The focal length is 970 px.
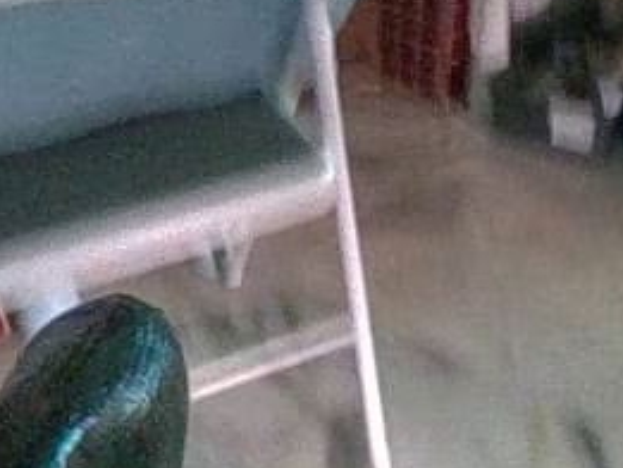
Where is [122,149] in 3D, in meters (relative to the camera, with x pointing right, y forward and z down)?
(-0.165, 0.897, -0.074)

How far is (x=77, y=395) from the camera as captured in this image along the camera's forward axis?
8.0 cm

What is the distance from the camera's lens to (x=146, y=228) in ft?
2.724

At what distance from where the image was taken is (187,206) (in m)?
0.844

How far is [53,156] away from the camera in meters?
0.886

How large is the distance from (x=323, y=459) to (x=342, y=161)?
0.375 metres

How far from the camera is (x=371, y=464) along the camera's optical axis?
108.4cm

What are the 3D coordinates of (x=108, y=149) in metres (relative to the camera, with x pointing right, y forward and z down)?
(-0.178, 0.897, -0.073)

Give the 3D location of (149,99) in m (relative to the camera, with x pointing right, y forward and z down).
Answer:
(-0.145, 0.916, -0.121)

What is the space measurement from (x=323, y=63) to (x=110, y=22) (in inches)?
7.57

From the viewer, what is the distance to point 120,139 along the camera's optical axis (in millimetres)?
907

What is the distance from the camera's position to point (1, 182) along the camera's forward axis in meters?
0.855

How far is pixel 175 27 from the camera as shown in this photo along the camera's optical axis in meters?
0.845

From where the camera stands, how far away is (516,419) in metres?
1.128
